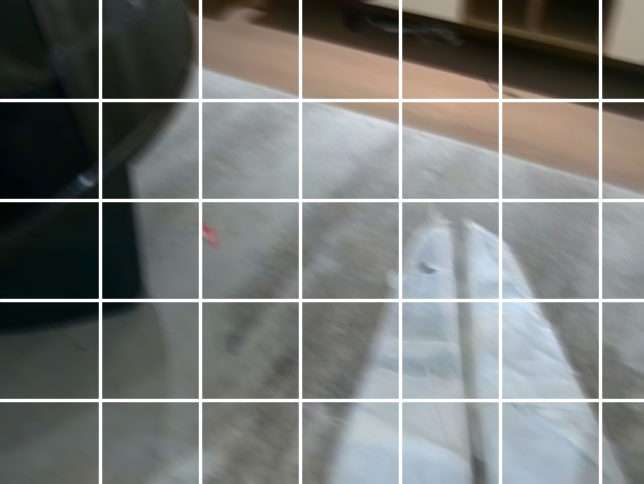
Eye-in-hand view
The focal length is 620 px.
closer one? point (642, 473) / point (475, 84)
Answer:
Point (642, 473)
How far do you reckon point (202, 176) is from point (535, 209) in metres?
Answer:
About 0.661 m
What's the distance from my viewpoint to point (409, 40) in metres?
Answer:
About 1.754 m
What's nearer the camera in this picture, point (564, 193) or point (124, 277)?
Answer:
Point (124, 277)
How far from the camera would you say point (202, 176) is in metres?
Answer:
About 1.275 m
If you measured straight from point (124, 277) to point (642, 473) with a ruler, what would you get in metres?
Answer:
About 0.780 m
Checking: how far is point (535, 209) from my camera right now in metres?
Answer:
About 1.146 m
